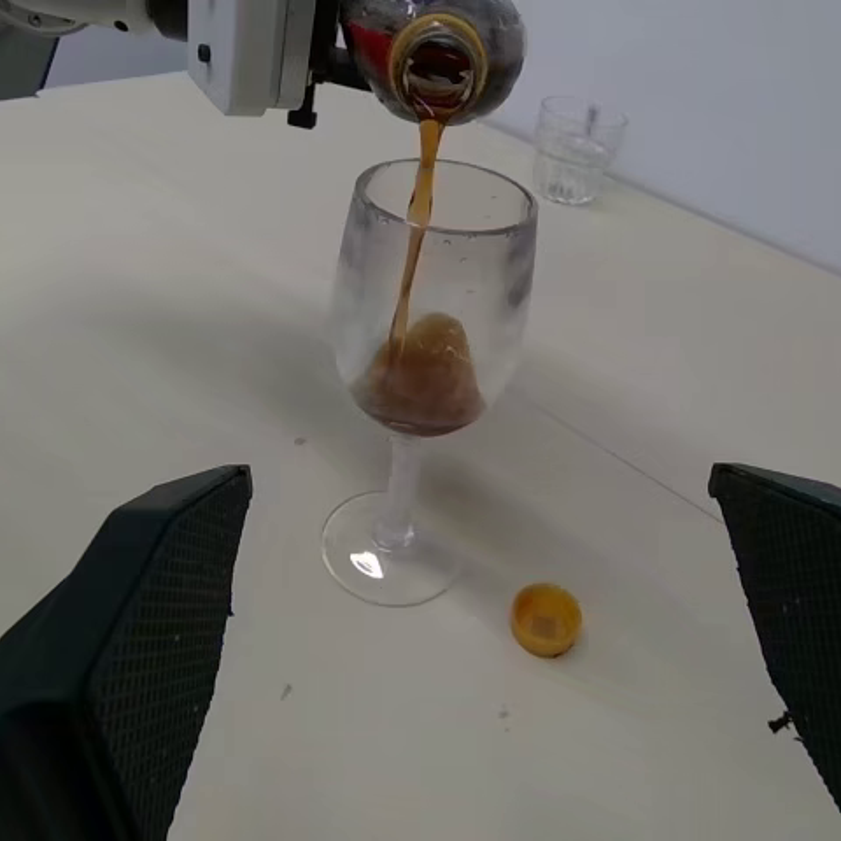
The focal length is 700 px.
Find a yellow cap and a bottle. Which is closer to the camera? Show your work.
Yellow cap: at (547, 621), depth ~ 30.1 cm
Bottle: at (438, 60), depth ~ 21.3 cm
Compare the depths: 21.3 < 30.1
Closer: bottle
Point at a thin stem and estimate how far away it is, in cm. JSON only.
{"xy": [395, 524], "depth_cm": 31.9}
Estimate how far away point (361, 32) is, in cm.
22.2
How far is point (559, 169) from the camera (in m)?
0.632
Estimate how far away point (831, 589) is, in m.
0.075
